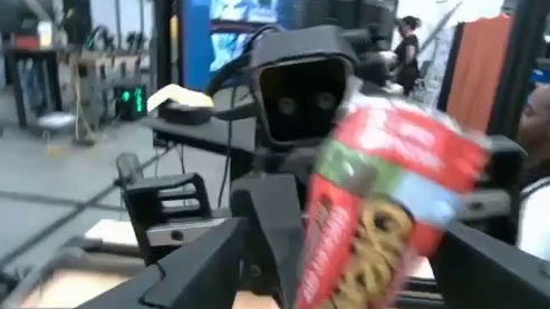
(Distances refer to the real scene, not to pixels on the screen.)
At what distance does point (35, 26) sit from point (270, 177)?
15.685ft

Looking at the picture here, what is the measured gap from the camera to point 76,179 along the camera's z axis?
10.614ft

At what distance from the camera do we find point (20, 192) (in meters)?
2.900

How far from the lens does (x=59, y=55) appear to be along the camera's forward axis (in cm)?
431.8

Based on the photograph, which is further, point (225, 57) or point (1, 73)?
point (1, 73)

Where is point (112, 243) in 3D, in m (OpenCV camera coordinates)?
(-0.331, 0.183, 0.752)

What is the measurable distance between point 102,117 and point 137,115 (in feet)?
1.633

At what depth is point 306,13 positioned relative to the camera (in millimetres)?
221

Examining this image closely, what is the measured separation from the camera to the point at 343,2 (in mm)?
207

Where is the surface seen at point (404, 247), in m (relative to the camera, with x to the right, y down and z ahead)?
(0.028, 0.020, 0.076)

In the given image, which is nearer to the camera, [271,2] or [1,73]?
[271,2]

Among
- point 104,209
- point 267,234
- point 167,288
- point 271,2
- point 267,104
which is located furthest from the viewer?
point 104,209

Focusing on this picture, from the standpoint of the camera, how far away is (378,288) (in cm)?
7.9

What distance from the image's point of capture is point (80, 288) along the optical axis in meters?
0.635

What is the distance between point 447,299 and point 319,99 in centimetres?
10.6

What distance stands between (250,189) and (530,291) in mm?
110

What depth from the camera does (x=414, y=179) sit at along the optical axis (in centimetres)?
7.4

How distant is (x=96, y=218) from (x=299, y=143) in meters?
2.806

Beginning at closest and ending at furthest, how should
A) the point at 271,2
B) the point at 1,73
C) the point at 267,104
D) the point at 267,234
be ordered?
the point at 267,234
the point at 267,104
the point at 271,2
the point at 1,73

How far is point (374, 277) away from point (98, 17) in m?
5.470

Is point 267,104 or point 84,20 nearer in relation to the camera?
point 267,104

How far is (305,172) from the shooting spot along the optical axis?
17.2 cm

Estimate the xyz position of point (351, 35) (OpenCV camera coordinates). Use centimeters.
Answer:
(3.8, -5.9, 17.8)
